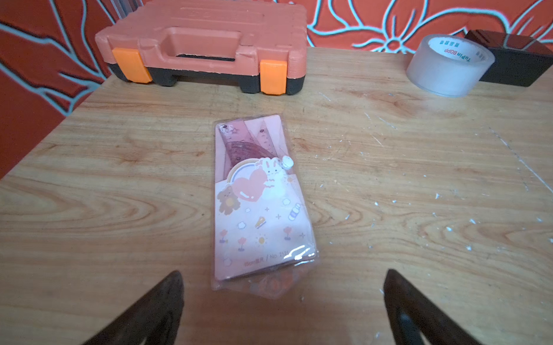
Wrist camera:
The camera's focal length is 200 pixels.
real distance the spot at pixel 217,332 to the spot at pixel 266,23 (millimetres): 342
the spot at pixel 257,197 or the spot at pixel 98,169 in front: spot at pixel 257,197
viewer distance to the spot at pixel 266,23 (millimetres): 288
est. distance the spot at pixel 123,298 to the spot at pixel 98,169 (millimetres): 131
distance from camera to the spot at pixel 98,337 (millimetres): 63
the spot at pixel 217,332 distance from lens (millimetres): 133
